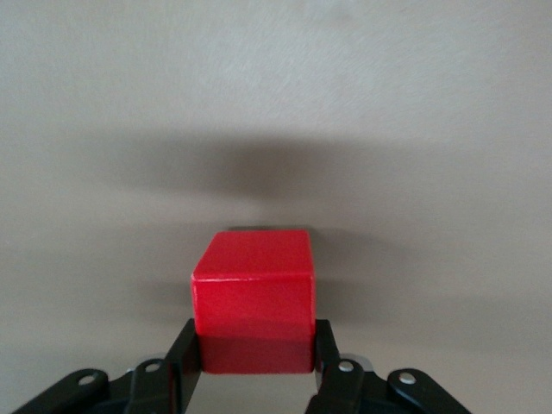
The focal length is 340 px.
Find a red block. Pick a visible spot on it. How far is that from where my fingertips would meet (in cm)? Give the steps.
Where the fingertips would meet: at (257, 337), depth ≈ 16.4 cm
Red block: at (254, 276), depth ≈ 13.1 cm
Forward = object depth - fingertip depth = 13.1 - 16.4 = -3.3 cm
Right of the fingertips ≈ 0.1 cm
Down from the fingertips ≈ -3.6 cm
Total distance = √(forward² + right² + down²) = √((-3.3)² + 0.1² + (-3.6)²) = 4.9 cm
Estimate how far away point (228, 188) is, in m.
0.184
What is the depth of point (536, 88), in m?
0.166
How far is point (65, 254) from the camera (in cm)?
19.7
